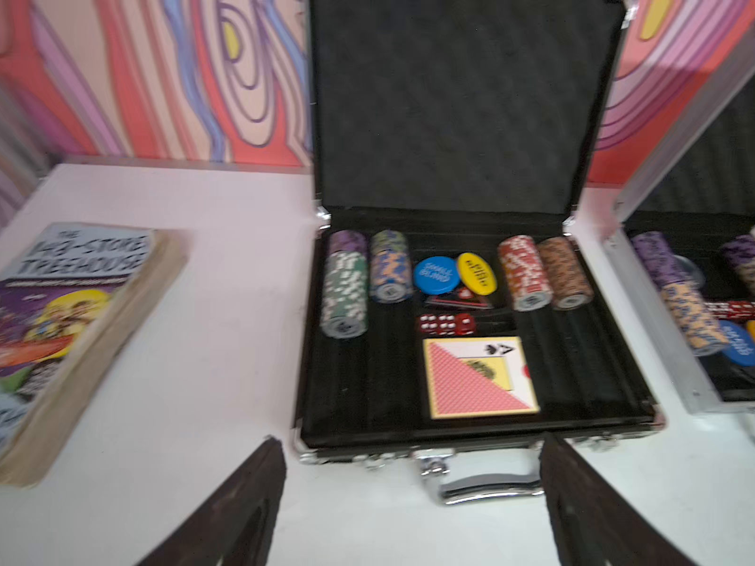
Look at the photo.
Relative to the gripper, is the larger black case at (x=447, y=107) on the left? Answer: No.
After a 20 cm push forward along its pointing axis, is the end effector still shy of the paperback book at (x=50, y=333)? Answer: No.
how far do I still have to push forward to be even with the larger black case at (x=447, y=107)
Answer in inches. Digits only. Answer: 11.6
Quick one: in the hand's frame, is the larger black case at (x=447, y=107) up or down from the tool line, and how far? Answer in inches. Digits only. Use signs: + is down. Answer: -3.5
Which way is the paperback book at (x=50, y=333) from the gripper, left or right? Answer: left
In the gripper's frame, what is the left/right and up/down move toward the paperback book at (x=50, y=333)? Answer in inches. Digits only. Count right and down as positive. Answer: (-11.0, 2.3)
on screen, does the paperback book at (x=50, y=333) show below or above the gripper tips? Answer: Above.
